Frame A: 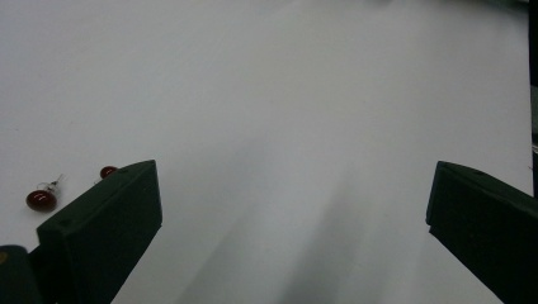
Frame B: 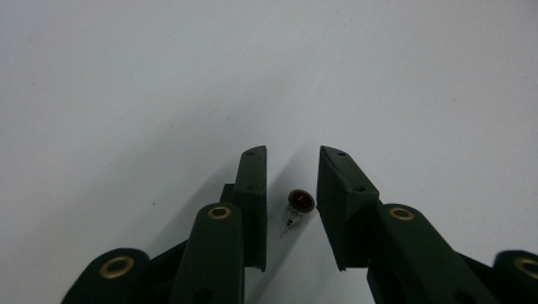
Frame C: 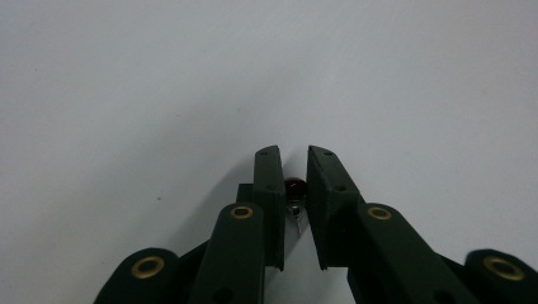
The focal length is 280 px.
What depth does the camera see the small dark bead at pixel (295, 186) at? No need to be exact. 94 millimeters.
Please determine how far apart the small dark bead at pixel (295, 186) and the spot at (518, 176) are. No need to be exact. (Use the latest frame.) 106 millimeters.
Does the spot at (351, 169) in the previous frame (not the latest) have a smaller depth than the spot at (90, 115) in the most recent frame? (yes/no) Yes.
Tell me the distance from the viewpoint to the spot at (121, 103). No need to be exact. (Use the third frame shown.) 127 millimeters.
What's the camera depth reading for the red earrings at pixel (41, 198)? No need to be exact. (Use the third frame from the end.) 126 millimeters.
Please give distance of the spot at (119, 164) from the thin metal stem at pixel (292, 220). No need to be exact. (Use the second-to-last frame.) 81 millimeters.
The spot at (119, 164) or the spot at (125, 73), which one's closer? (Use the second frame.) The spot at (119, 164).
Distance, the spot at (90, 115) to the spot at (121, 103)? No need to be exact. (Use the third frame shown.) 14 millimeters.
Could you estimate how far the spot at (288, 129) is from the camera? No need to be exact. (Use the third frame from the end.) 181 millimeters.
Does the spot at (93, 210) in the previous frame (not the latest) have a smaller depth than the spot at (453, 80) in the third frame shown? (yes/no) Yes.
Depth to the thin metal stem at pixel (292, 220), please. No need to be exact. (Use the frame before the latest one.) 118 millimeters.
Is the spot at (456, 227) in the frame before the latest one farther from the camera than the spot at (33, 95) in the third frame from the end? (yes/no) No.
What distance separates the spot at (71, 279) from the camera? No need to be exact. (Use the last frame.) 98 millimeters.
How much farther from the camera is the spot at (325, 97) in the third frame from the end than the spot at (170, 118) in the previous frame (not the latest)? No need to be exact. 70 millimeters.
